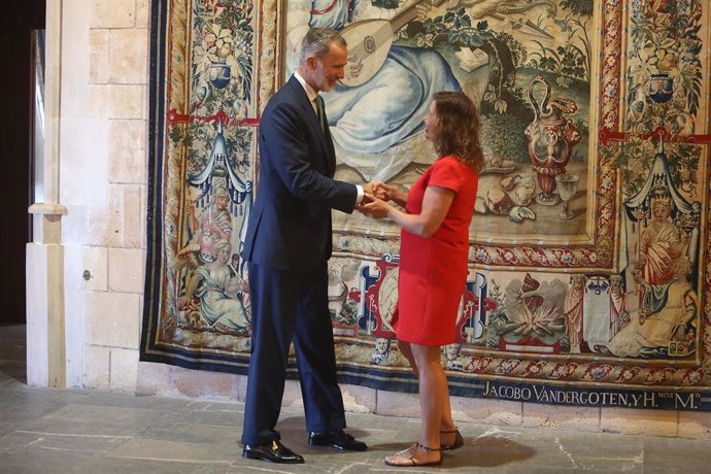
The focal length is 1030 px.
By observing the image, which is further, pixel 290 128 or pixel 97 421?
pixel 97 421

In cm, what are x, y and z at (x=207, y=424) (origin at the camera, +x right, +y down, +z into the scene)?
(-74, 94, 520)

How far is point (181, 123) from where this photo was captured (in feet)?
18.5

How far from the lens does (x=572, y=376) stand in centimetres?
517

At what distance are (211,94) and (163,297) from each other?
1.15 metres

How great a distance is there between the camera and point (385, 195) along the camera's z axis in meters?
4.64

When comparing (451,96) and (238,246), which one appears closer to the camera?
(451,96)

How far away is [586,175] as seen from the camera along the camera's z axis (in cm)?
512

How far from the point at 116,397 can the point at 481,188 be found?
7.62 feet

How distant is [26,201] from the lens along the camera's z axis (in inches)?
332

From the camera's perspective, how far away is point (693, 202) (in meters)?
5.02

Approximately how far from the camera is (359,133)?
540 cm

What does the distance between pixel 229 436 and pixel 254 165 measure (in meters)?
1.47

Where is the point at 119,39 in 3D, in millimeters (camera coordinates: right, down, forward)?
(-1312, -1095, 5742)

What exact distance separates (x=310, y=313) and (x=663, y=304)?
5.77ft

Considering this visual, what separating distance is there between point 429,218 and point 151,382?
2301mm

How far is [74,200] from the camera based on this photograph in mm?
5879

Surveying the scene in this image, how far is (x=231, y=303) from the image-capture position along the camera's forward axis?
222 inches

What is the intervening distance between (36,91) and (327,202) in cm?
459

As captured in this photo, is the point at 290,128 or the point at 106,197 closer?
the point at 290,128

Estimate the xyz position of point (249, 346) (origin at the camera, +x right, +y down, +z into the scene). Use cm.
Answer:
(-57, 59, 561)
